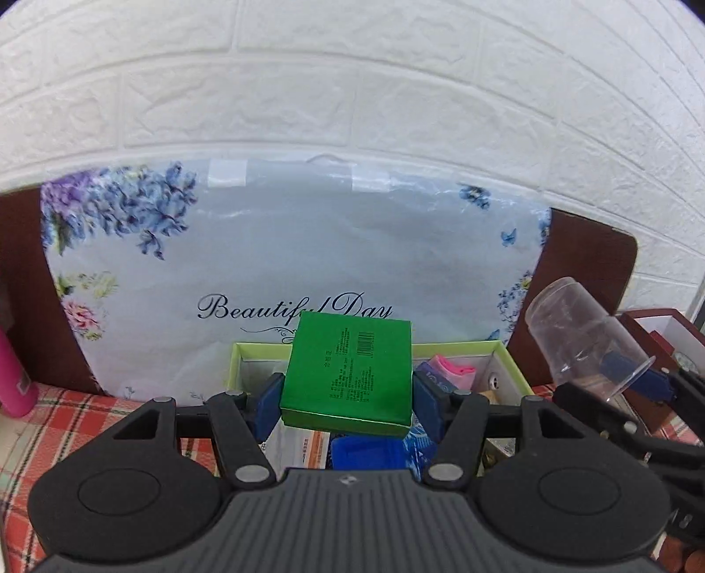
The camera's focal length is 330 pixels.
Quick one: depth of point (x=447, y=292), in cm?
29.7 centimetres, roughly.

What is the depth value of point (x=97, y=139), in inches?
Looks like 7.6 inches.

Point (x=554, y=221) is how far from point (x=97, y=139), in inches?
approx 17.0 inches

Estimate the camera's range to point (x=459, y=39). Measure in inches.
Close to 7.8 inches.

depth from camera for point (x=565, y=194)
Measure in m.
That's 0.286 metres.

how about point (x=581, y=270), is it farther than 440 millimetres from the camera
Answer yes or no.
No

